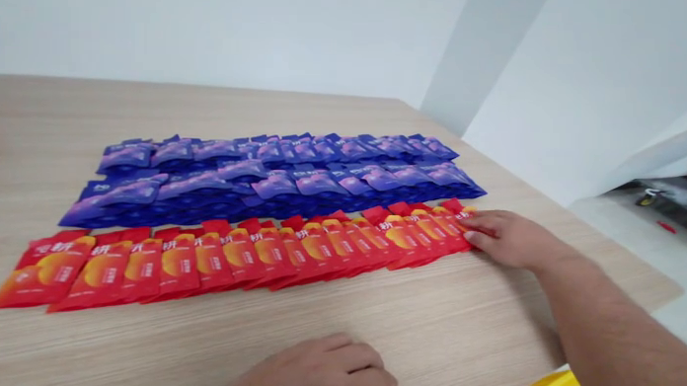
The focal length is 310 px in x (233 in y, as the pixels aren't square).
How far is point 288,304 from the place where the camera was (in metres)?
0.308

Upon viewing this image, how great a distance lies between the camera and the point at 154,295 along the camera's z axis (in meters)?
0.289

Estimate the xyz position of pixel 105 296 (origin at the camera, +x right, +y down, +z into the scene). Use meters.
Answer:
(-0.234, 0.133, 0.280)

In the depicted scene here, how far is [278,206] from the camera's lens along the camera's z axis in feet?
1.399

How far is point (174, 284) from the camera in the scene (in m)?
0.299

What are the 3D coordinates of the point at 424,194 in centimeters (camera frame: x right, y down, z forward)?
(13.4, 0.6, 51.6)

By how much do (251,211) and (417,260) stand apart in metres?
0.238

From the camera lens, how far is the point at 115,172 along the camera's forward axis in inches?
18.87

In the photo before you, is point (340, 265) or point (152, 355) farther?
point (340, 265)

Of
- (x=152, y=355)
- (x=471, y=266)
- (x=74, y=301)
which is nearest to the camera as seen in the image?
(x=152, y=355)

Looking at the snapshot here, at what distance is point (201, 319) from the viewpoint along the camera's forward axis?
10.87 inches

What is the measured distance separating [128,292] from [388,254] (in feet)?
0.949

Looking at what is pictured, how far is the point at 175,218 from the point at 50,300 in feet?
0.568

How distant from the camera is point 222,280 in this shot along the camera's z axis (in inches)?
12.36

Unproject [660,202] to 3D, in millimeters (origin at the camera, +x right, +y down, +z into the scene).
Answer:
(2183, 93, 2134)

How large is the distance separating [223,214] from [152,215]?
84mm

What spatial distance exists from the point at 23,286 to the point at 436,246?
461mm

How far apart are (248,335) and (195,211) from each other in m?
0.229

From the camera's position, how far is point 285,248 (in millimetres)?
368

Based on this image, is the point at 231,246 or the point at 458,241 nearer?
the point at 231,246

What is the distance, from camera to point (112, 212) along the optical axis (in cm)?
37.5

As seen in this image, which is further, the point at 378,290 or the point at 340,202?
the point at 340,202

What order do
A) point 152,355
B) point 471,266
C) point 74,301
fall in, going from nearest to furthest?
1. point 152,355
2. point 74,301
3. point 471,266
